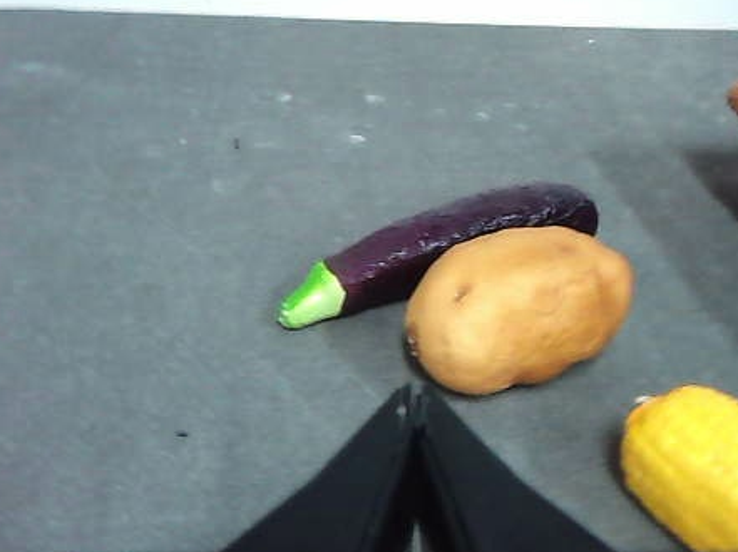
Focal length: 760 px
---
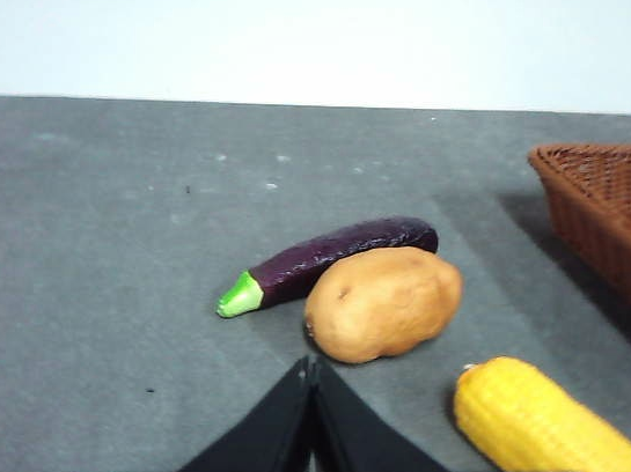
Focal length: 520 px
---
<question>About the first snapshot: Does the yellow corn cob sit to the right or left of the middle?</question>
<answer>right</answer>
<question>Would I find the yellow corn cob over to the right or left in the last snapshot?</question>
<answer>right</answer>
